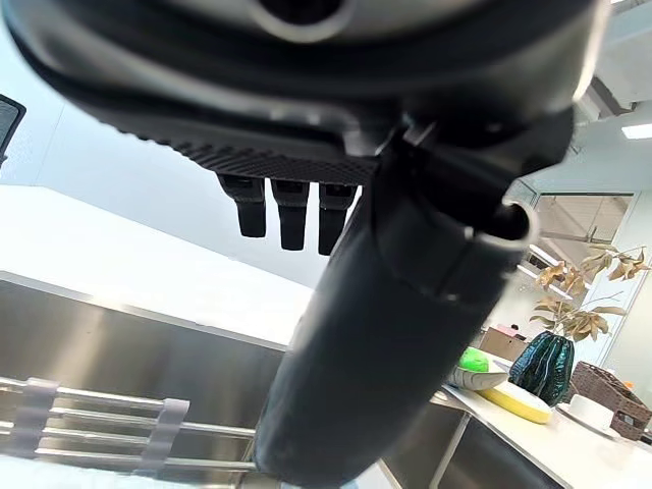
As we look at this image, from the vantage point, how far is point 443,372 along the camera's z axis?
63 mm

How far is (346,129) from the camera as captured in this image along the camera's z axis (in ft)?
0.176

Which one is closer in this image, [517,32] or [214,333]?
[517,32]

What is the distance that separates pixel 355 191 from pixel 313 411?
0.255 ft

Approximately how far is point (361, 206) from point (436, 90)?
0.022 meters

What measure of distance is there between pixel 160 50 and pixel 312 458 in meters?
0.088

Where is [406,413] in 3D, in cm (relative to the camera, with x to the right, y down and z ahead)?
(1.5, 3.4, 6.8)

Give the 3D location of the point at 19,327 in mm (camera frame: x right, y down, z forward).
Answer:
(-308, 69, 294)

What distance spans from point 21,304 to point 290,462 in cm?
36.8

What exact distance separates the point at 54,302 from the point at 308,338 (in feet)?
1.218

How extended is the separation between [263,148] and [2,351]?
1.288ft

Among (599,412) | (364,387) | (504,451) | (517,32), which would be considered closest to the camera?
(517,32)

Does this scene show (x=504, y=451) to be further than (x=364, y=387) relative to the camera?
Yes

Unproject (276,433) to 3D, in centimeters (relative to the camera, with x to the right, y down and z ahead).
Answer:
(-1.6, 4.4, 7.7)

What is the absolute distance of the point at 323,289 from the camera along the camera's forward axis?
0.064 meters

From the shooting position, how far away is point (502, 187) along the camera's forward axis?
0.178 ft

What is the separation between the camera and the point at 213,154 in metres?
0.069

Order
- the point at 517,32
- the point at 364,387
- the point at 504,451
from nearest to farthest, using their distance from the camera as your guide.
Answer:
the point at 517,32, the point at 364,387, the point at 504,451

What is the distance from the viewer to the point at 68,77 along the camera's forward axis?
0.048 metres

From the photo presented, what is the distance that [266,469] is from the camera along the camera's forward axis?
84 mm

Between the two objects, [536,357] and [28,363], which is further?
[536,357]

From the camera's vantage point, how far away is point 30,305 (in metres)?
0.300

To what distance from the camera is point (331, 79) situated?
0.150ft
